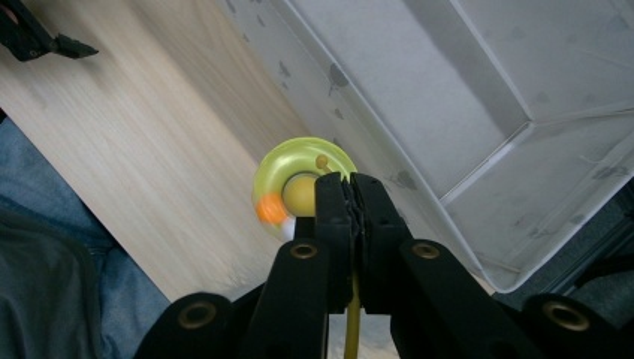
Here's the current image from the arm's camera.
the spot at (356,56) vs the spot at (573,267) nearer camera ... The spot at (356,56)
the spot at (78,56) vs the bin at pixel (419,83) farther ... The bin at pixel (419,83)
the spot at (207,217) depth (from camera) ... 407 millimeters
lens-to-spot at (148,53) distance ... 398 millimeters
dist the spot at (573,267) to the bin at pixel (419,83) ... 1253 millimeters
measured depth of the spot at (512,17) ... 401 millimeters
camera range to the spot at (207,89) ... 407 millimeters
